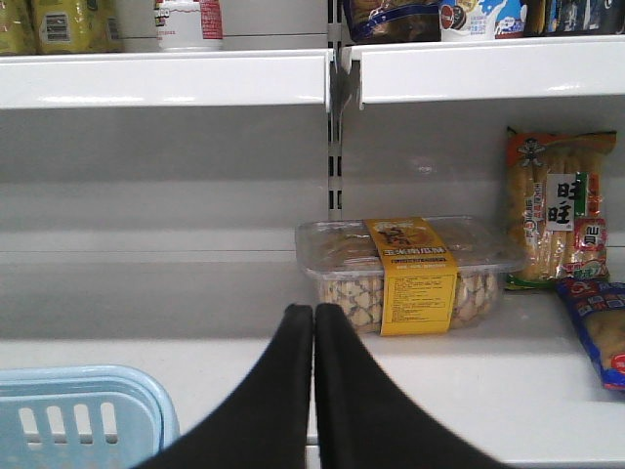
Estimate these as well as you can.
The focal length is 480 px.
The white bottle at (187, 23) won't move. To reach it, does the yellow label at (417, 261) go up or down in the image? up
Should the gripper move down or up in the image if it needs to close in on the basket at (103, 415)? down
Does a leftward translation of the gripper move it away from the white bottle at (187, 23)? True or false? false
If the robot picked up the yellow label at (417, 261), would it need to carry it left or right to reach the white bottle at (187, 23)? left
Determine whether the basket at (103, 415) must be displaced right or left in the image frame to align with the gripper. right
